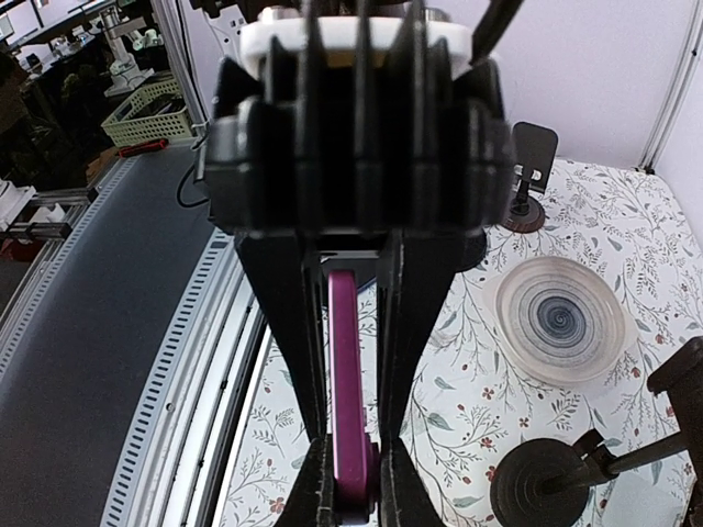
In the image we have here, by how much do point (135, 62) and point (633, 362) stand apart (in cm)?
159.3

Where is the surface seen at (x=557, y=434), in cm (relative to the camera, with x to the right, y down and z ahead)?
(22.8, 19.3, 34.4)

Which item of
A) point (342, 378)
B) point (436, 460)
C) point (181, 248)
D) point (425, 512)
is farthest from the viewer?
point (181, 248)

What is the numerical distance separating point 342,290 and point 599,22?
2.354ft

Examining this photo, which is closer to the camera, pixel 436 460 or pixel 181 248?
pixel 436 460

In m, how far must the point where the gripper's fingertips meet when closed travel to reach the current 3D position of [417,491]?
0.031

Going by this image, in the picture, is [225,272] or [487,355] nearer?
[487,355]

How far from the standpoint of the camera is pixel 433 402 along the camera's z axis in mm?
390

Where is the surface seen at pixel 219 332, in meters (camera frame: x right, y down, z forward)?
(-0.177, 0.094, 0.470)

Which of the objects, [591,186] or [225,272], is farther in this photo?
[591,186]

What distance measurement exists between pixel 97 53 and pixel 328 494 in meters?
3.994

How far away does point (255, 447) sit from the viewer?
372 millimetres

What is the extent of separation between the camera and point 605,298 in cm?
42.8

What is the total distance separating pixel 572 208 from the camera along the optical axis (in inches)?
21.93

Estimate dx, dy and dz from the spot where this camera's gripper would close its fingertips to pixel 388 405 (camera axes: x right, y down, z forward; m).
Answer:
(0.010, -0.005, 0.023)

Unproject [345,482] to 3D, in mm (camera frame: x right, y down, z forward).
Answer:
(-2, 47, 71)

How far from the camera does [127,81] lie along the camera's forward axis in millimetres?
1064

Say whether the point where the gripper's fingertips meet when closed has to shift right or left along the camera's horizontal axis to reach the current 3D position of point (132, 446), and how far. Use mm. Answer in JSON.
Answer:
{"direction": "left", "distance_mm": 275}

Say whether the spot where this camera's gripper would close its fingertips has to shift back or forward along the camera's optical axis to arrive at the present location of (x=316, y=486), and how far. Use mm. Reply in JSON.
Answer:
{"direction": "back", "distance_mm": 26}

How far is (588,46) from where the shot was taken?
510mm

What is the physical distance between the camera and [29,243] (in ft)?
2.222

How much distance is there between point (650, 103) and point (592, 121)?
14.3cm

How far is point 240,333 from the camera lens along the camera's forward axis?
468 millimetres

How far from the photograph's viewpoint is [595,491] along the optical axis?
294mm

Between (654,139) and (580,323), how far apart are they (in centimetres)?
52.9

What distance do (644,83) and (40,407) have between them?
1200 mm

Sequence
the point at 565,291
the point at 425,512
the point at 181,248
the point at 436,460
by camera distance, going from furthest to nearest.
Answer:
the point at 181,248
the point at 565,291
the point at 436,460
the point at 425,512
